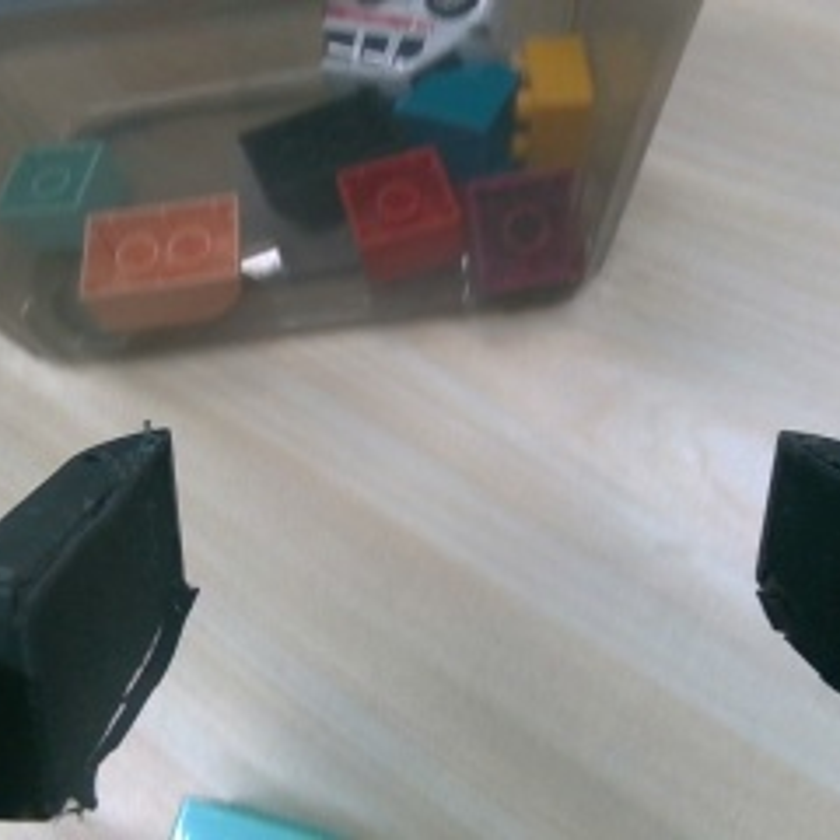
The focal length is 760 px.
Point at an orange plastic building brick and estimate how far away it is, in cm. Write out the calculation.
Position in the image: (162, 264)
Endpoints: (82, 276), (235, 255)
Size in pixels = sqrt((235 - 82)**2 + (276 - 255)**2) = 154 px
True size ~ 4.1 cm
Depth = focal length * true size / size in pixels = 760 * 4.1 / 154 = 20.2 cm
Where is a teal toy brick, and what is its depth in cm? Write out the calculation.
Position in the image: (64, 183)
Endpoints: (23, 158), (86, 213)
Size in pixels = sqrt((86 - 23)**2 + (213 - 158)**2) = 84 px
True size ~ 1.8 cm
Depth = focal length * true size / size in pixels = 760 * 1.8 / 84 = 16.3 cm
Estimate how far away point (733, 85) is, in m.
0.282
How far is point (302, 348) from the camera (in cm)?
24.3
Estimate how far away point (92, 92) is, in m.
0.148
